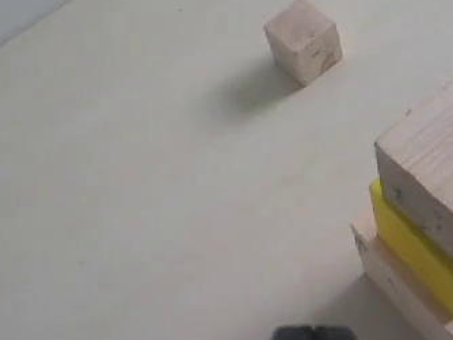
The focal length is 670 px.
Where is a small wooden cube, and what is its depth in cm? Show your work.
Pixel: (301, 33)
Endpoints: (282, 12), (326, 69)
Apparent size = sqrt((326 - 282)**2 + (69 - 12)**2) = 72 px
Real size ~ 5.3 cm
Depth = focal length * real size / apparent size = 670 * 5.3 / 72 = 49.3 cm
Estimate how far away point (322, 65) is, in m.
0.507
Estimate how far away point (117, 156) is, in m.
0.514
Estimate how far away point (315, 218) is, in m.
0.461
